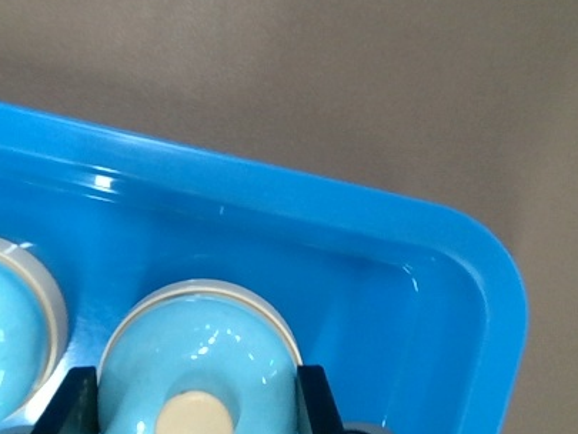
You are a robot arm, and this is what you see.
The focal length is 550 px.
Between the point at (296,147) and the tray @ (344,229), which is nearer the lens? The tray @ (344,229) is nearer.
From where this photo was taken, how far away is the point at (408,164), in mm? The depth is 200 mm.
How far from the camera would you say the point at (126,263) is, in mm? Somewhere near 188 mm.
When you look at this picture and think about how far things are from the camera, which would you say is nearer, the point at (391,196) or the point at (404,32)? The point at (391,196), it seems.
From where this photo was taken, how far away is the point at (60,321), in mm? I'd estimate 178 mm.
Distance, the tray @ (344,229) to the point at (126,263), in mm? Around 77 mm.
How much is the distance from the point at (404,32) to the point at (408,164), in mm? Straight line: 46 mm.
